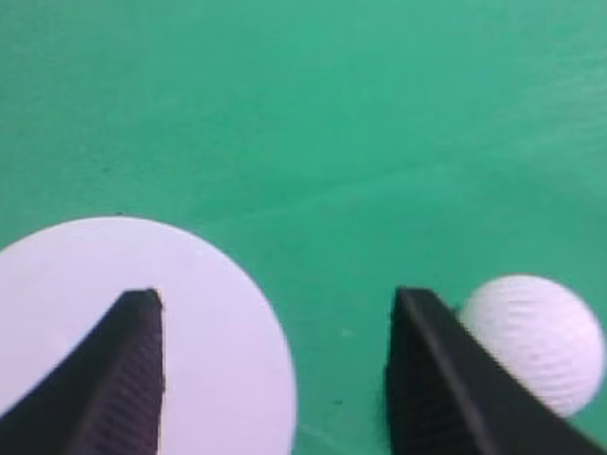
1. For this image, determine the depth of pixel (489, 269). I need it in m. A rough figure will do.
0.25m.
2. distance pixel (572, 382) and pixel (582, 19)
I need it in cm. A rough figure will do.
11cm.
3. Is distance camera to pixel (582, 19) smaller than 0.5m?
Yes.
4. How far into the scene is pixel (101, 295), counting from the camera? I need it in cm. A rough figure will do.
25cm.
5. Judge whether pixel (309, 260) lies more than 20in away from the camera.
No.
